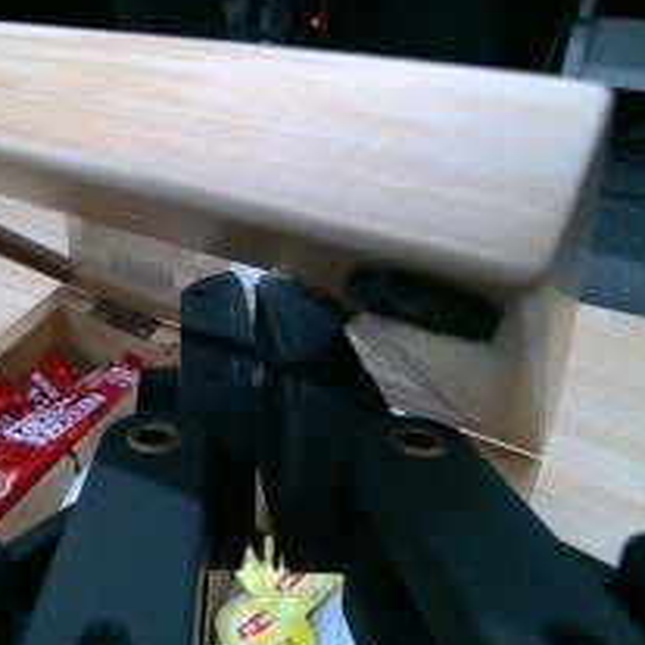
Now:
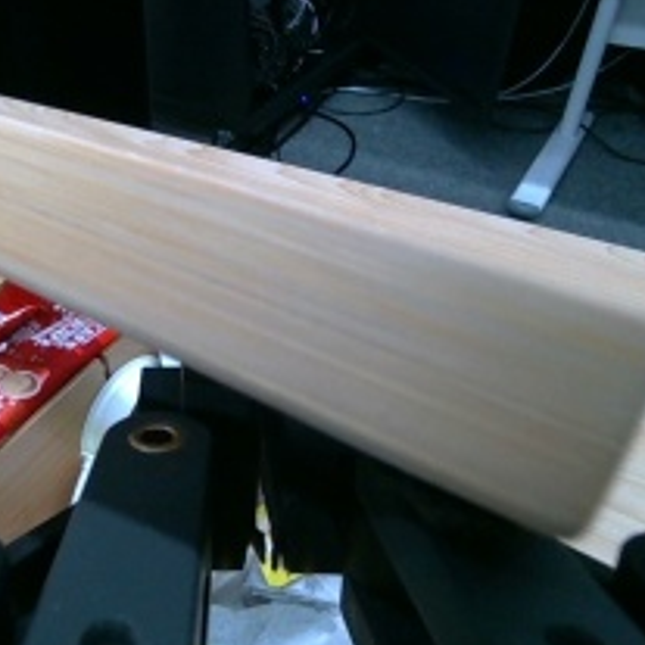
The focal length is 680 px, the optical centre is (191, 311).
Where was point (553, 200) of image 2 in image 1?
hidden
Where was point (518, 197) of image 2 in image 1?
hidden
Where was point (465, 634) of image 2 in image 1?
on the gripper
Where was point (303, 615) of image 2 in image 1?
out of view
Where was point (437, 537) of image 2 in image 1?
on the gripper
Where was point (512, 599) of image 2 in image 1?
on the gripper
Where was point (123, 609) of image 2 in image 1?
on the gripper
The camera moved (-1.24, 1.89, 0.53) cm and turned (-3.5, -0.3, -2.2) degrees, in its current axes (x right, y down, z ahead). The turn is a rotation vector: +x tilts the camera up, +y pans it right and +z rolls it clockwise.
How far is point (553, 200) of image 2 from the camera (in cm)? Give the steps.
Match in image 1: hidden, so can't triangulate
Depth by eye ~ 150.5 cm
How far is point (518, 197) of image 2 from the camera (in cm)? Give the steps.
Match in image 1: hidden, so can't triangulate
Depth by eye ~ 147.4 cm
